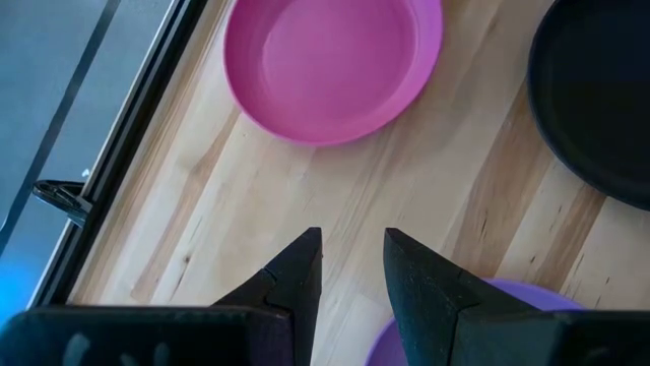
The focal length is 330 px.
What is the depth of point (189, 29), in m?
0.346
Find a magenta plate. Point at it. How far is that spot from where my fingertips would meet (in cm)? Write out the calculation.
Where the fingertips would meet: at (357, 243), depth ≈ 11.0 cm
Magenta plate: at (330, 61), depth ≈ 30.4 cm
Ahead = object depth − fingertip depth = 30.4 − 11.0 = 19.4 cm
Right of the fingertips ≈ -0.7 cm
Down from the fingertips ≈ -13.4 cm
Total distance = √(ahead² + right² + down²) = √(19.4² + (-0.7)² + (-13.4)²) = 23.6 cm
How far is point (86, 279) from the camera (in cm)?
35.2
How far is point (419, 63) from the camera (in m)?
0.273
